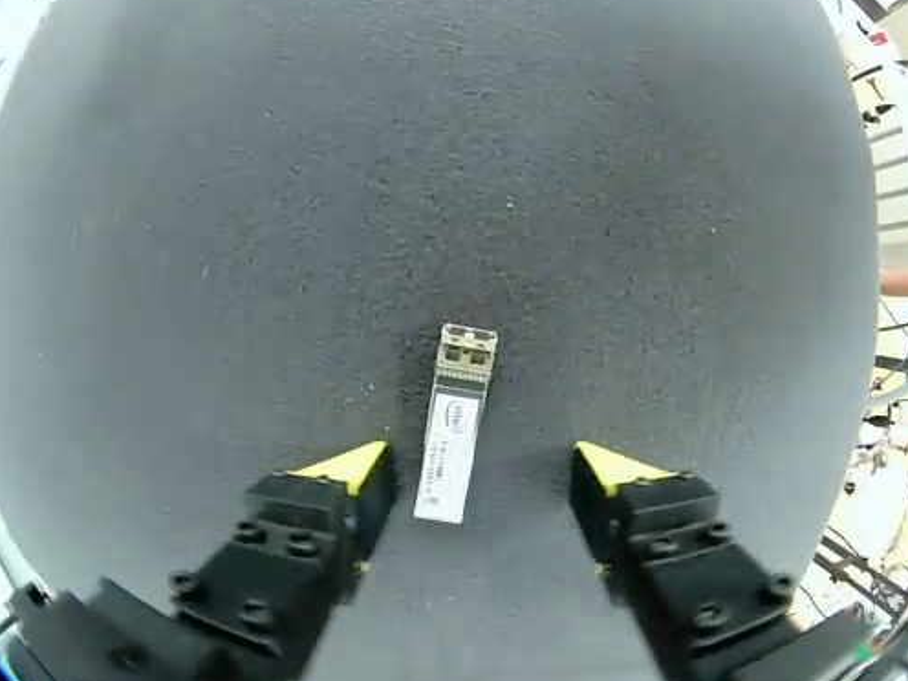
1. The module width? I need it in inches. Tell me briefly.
0.5 in, roughly.
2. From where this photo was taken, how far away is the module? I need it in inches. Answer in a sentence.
The depth is 3.7 in.
